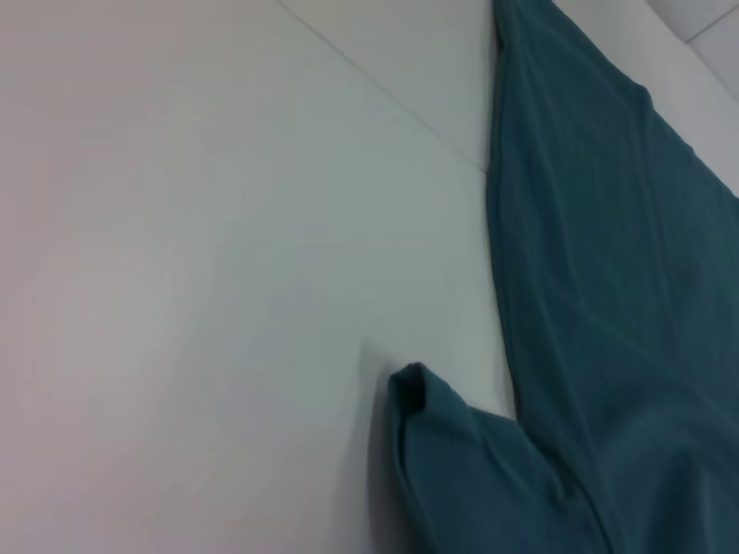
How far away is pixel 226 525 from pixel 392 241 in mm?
134

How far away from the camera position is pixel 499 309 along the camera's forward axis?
0.303m

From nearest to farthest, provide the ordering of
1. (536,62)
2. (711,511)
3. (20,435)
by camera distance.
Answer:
1. (20,435)
2. (711,511)
3. (536,62)

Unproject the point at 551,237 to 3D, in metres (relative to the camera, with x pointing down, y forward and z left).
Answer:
(-0.023, 0.365, -0.098)

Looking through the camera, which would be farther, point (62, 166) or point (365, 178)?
point (365, 178)

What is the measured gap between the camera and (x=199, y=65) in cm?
24.5

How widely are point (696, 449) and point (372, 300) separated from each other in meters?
0.210

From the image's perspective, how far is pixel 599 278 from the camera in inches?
15.10

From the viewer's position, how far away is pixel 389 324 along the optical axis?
0.249 metres

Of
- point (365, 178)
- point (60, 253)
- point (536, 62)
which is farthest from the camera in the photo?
point (536, 62)

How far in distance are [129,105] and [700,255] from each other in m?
0.443

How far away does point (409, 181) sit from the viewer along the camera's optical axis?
0.995 feet

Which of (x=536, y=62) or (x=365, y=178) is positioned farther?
(x=536, y=62)

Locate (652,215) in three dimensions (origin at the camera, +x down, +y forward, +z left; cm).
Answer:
(-4.6, 49.2, -20.2)

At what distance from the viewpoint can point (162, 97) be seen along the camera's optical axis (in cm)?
22.5

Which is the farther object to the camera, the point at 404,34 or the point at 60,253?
the point at 404,34

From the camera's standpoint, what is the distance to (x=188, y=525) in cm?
16.5

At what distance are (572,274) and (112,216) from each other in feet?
0.794

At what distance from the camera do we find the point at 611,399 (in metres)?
0.320

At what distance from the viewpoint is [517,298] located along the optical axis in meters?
0.311

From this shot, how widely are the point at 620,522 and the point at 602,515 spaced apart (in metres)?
0.010

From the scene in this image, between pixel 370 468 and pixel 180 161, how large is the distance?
0.110 m

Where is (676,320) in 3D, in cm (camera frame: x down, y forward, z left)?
(2.3, 43.0, -19.0)
